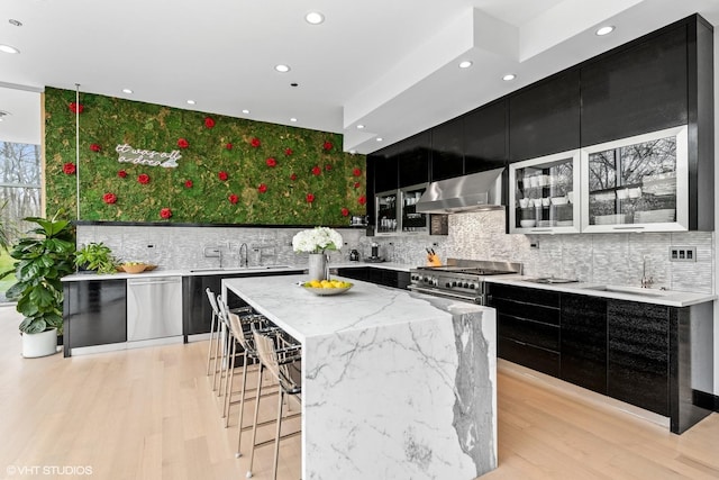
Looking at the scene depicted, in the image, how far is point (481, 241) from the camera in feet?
14.9

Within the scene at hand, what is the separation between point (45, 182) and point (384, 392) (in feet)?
15.8

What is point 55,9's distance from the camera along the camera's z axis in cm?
287

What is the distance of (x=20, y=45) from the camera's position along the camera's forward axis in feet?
11.2

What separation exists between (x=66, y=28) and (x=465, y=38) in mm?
3302

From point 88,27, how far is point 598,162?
4382 mm

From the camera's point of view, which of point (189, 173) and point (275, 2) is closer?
point (275, 2)

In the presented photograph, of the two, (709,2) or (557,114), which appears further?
(557,114)

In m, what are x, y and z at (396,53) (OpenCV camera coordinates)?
(0.34, -1.75, 3.49)

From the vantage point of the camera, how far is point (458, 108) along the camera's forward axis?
4.16 meters

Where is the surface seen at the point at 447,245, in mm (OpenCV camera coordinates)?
(1209, 77, 5090)

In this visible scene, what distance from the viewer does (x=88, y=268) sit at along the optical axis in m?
4.38

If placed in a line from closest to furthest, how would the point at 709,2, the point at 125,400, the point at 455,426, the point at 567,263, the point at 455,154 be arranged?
the point at 455,426
the point at 709,2
the point at 125,400
the point at 567,263
the point at 455,154

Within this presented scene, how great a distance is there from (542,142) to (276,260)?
3918 mm

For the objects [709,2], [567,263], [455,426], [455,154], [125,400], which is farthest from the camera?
[455,154]

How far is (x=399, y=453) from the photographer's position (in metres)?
1.75

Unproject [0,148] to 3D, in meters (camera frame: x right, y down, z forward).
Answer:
(-6.40, -1.62, 6.62)

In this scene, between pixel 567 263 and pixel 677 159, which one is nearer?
pixel 677 159

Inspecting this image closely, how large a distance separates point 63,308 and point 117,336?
0.63 meters

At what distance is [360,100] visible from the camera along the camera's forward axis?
4.48 m

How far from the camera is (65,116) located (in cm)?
447

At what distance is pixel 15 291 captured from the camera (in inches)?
156

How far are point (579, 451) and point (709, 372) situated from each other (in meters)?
1.29
